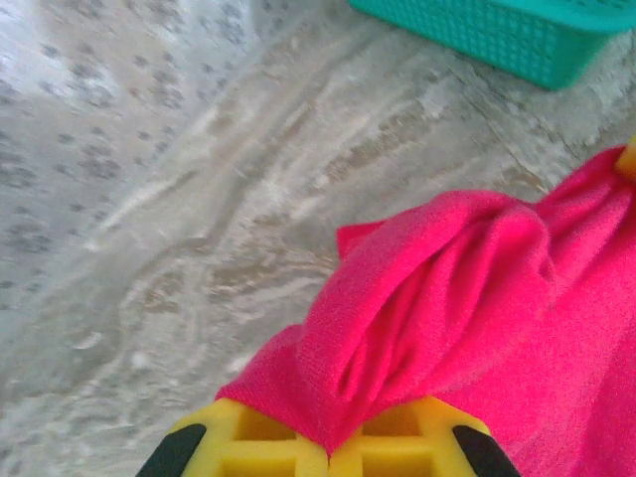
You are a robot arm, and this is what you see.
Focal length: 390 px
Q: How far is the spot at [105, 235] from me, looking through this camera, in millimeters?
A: 449 mm.
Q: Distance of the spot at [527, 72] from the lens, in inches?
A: 14.0 in.
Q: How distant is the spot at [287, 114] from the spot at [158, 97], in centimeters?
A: 15.9 cm.
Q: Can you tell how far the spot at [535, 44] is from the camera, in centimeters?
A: 31.1 cm.
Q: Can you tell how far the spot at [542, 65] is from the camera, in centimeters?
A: 33.1 cm.
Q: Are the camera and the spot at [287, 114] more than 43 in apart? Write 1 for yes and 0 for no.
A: 0
